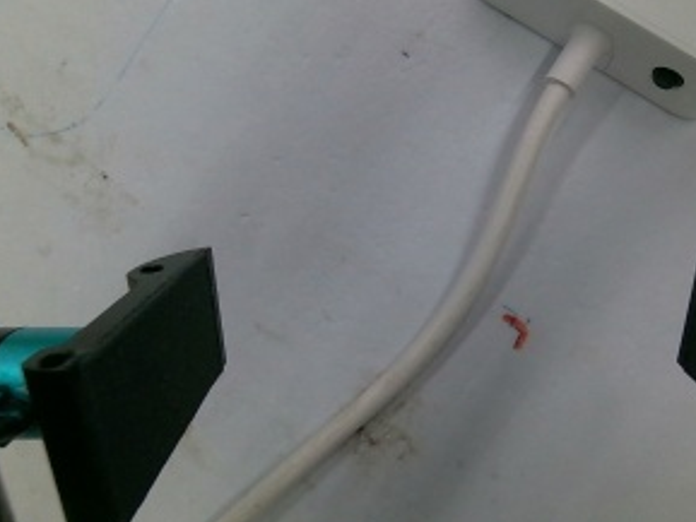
- depth to the spot at <415, 32> (cm): 16.6
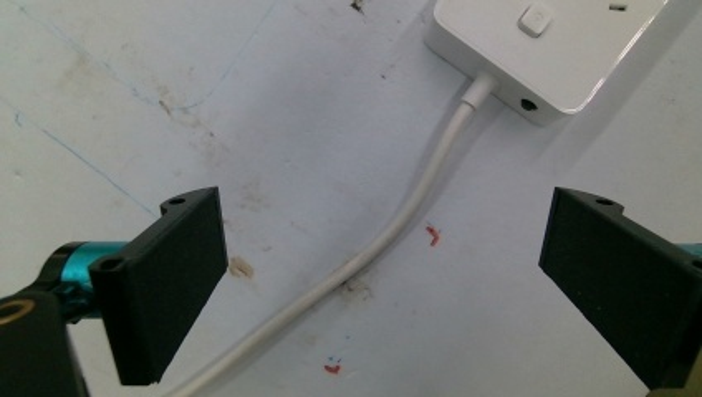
- depth to the spot at <530, 171> (cm): 19.8
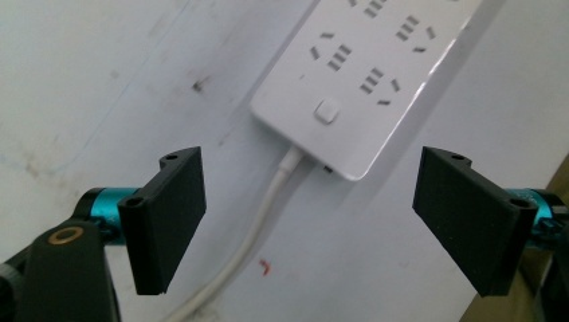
- depth to the spot at <388, 38> (cm): 18.6
